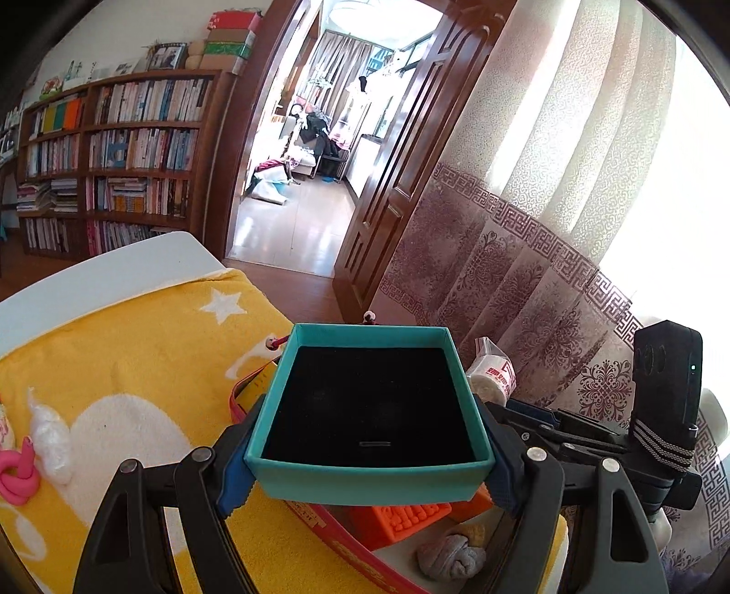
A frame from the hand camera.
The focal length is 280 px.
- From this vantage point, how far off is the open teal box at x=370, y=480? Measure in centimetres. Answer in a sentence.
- The open teal box at x=370, y=480 appears at a camera distance of 7.6 centimetres.
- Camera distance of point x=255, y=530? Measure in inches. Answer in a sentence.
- From the viewpoint of this photo, point x=255, y=530 is 6.0 inches away.
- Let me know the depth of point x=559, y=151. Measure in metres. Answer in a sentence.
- Point x=559, y=151 is at a depth of 0.347 metres.
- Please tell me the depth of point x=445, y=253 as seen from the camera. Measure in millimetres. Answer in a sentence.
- The distance between the lens and point x=445, y=253 is 774 millimetres.
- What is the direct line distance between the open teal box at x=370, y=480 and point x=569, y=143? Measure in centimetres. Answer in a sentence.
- The segment joining the open teal box at x=370, y=480 and point x=569, y=143 has a length of 56.4 centimetres.
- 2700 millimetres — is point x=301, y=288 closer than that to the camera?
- Yes.
